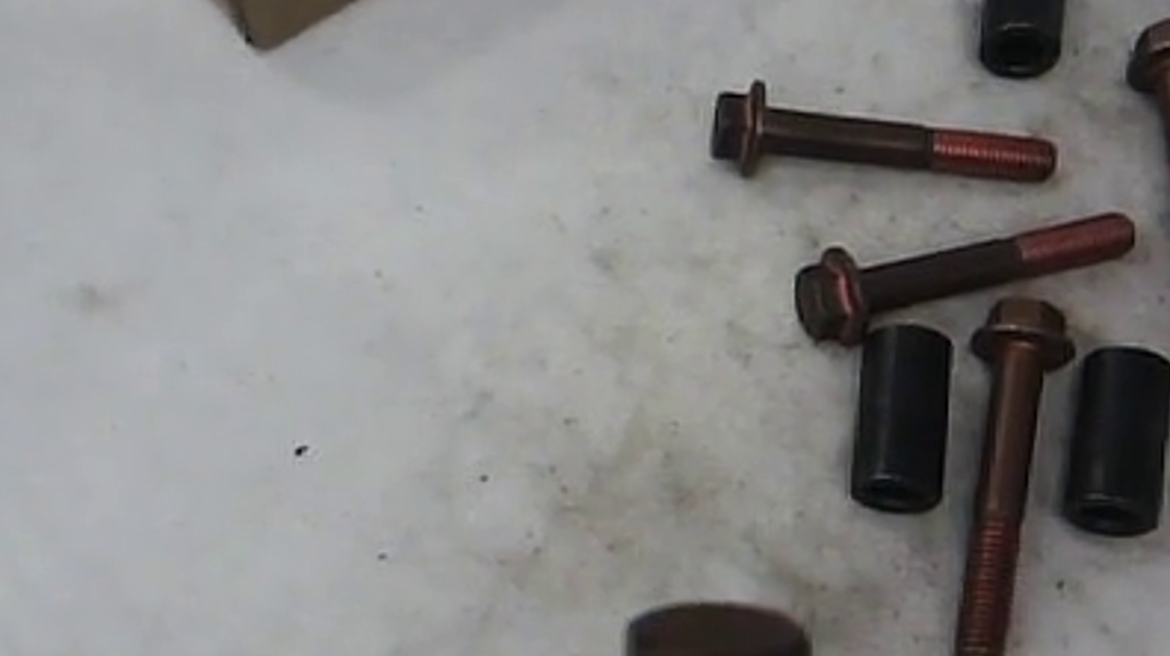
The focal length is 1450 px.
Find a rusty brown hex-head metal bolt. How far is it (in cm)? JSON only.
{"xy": [1020, 341], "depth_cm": 29.0}
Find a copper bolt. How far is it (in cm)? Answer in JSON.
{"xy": [751, 131], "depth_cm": 30.8}
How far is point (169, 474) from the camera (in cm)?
28.0
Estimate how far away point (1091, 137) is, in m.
0.325
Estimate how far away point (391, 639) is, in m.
0.270
